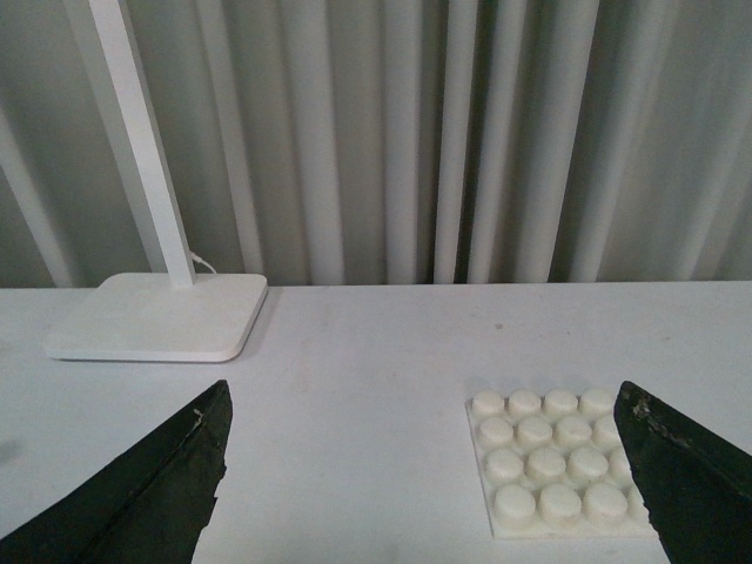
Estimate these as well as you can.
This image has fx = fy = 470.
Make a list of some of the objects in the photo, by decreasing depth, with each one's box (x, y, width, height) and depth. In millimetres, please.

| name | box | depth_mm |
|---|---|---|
| white lamp | [45, 0, 222, 362] | 514 |
| white egg tray | [466, 389, 191, 150] | 350 |

